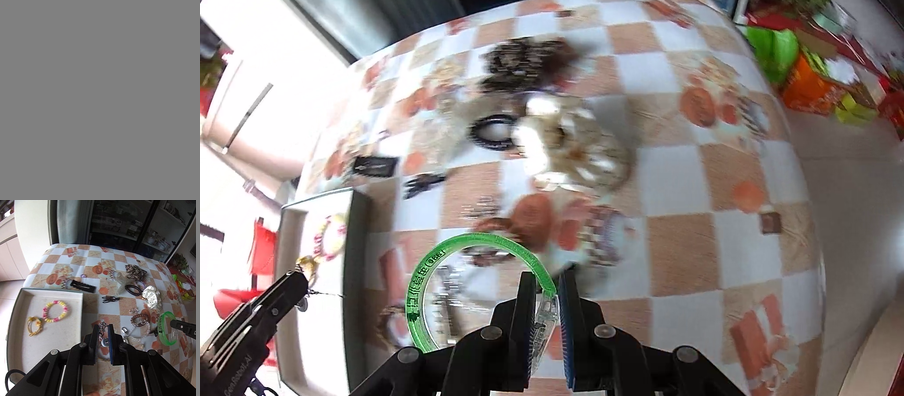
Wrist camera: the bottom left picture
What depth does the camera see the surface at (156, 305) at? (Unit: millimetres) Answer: 270 millimetres from the camera.
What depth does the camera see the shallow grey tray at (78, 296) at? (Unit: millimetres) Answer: 265 millimetres from the camera.
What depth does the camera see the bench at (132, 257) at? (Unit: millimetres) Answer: 451 millimetres from the camera.
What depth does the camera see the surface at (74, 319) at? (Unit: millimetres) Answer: 239 millimetres from the camera.
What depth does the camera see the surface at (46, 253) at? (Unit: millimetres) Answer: 377 millimetres from the camera.
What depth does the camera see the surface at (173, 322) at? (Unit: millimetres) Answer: 157 millimetres from the camera.
